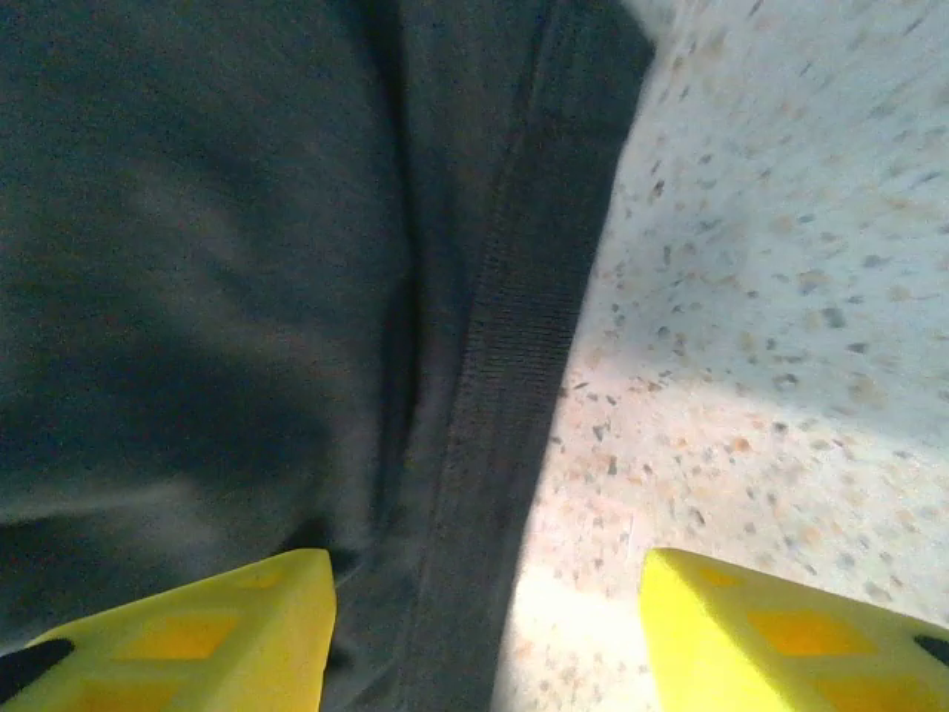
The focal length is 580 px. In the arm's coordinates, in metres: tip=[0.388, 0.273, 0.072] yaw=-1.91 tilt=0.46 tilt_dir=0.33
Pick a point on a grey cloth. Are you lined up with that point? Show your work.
Grey cloth: at (301, 226)
Spot straight below the gripper: (545, 483)
Offset right in the image ≈ -0.044 m
Offset up in the image ≈ 0.060 m
Image right, in the arm's axes = (cos(yaw), sin(yaw)) = (cos(-1.91), sin(-1.91)) = (-0.333, -0.943)
Image up, in the arm's axes = (-sin(yaw), cos(yaw)) = (0.943, -0.333)
Move = offset right · image right + offset up · image up = -0.044 · (-0.333, -0.943) + 0.060 · (0.943, -0.333) = (0.071, 0.022) m
Goal = tip + move = (0.388, 0.273) + (0.071, 0.022) = (0.459, 0.295) m
Length of the move = √(0.071² + 0.022²) = 0.074 m
Lined up (within 0.02 m)? 0.074 ≥ 0.02, so no
